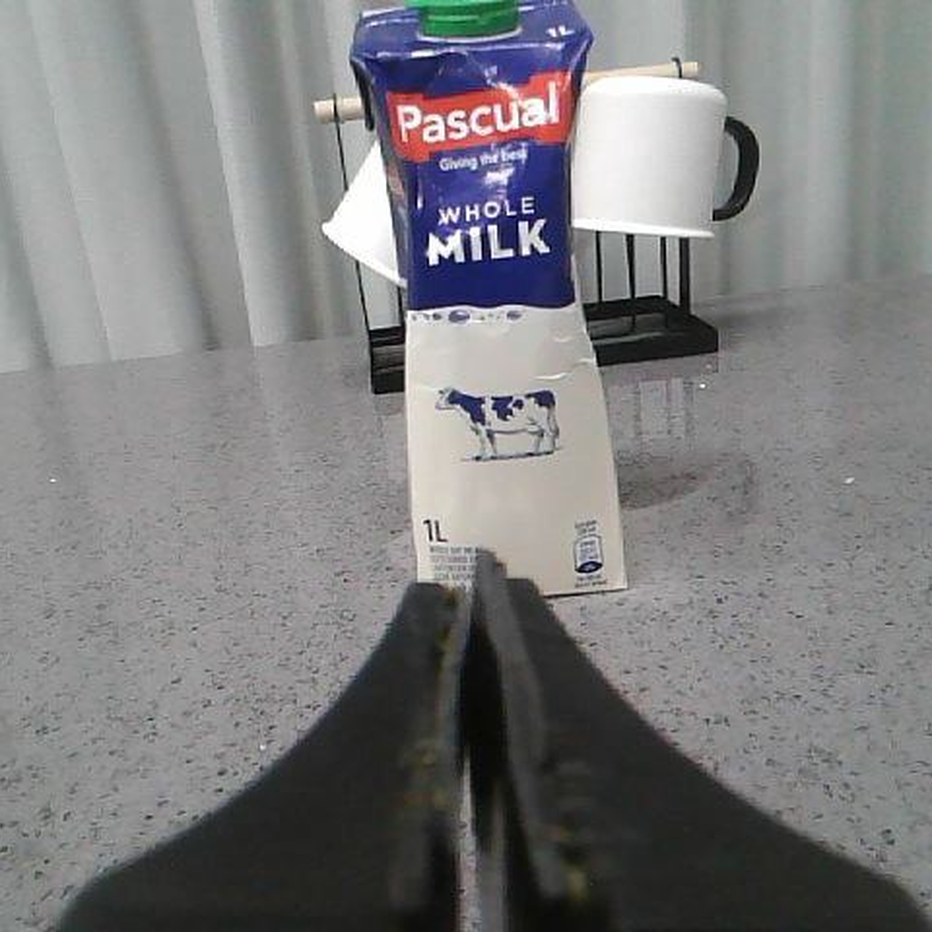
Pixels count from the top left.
Q1. If the hand keeps moving straight where it points, how far until the fingertips are level with the milk seen at (494, 309)?
A1. approx. 0.19m

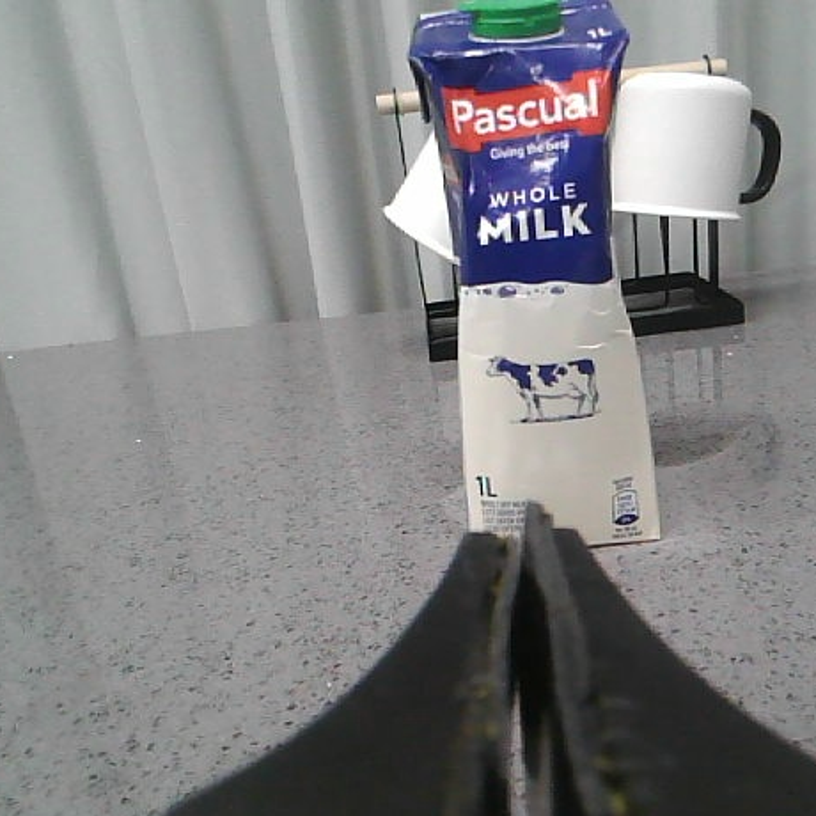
Q2. If the hand keeps moving straight where it points, how far until the fingertips are level with the milk seen at (543, 300)?
A2. approx. 0.19m

